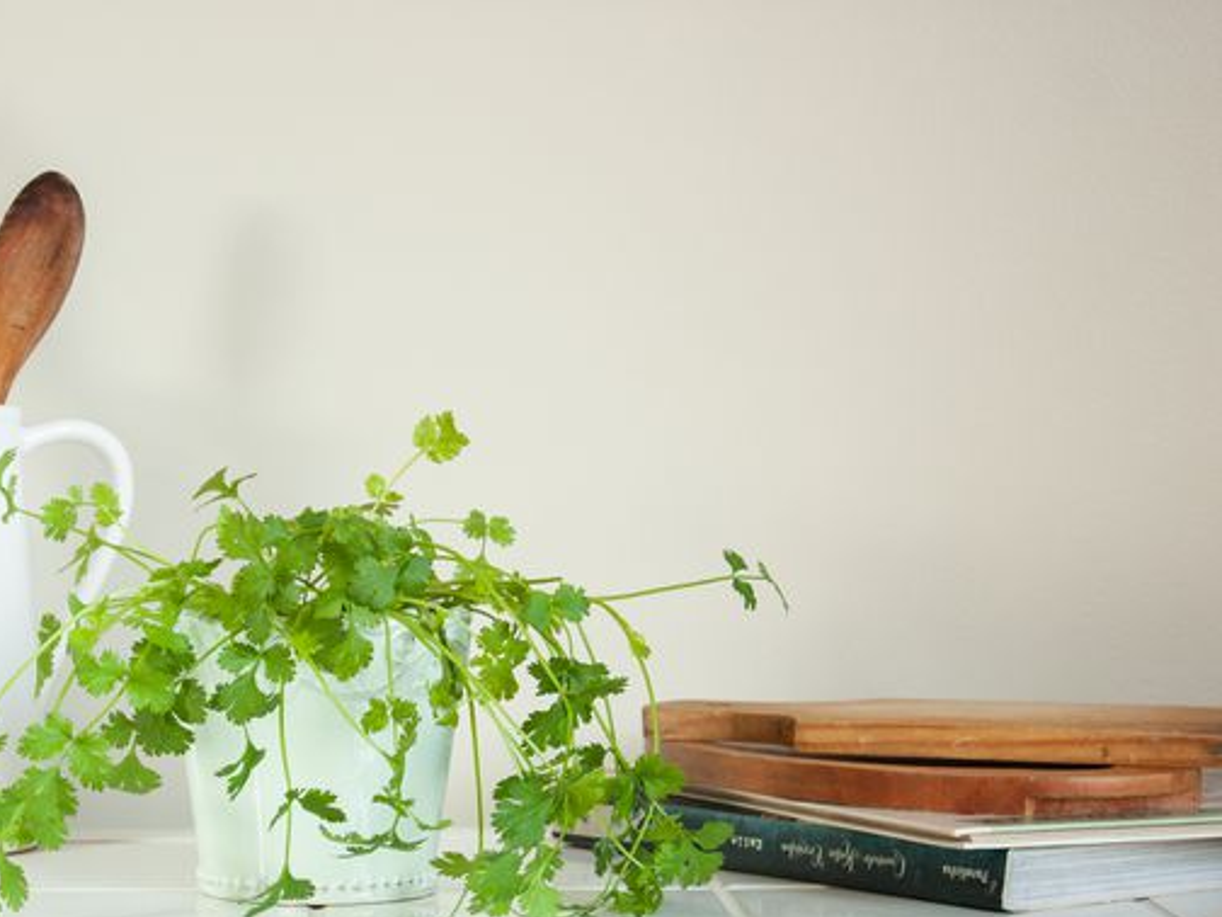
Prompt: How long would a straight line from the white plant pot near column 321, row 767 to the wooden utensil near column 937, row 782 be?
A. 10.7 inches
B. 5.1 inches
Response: A

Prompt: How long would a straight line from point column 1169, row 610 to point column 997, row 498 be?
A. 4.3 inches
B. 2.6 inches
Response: A

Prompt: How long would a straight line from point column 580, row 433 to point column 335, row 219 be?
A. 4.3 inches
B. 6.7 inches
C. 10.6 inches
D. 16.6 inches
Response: B

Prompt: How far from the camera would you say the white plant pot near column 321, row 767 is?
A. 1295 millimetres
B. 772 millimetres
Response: A

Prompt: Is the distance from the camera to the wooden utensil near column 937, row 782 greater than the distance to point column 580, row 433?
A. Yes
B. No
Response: B

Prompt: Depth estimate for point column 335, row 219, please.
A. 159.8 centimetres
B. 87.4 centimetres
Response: A

